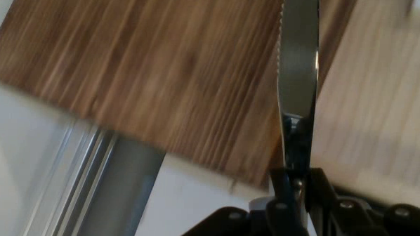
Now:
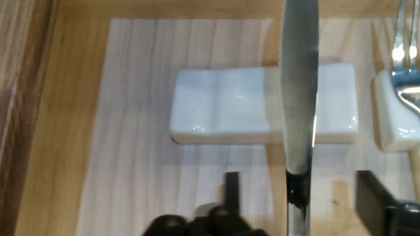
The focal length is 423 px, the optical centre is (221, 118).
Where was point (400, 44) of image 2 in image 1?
out of view
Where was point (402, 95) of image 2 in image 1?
out of view
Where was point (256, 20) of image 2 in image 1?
out of view
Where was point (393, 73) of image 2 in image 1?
out of view
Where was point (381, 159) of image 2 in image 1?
out of view
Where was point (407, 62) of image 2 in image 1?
out of view
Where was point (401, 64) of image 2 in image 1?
out of view
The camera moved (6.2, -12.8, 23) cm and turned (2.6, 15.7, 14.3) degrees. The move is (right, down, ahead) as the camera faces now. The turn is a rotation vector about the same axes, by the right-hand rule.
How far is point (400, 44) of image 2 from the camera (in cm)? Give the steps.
Match in image 1: out of view, so can't triangulate
Estimated depth ≈ 24.1 cm
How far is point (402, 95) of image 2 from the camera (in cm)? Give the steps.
Match in image 1: out of view, so can't triangulate
Estimated depth ≈ 24.0 cm
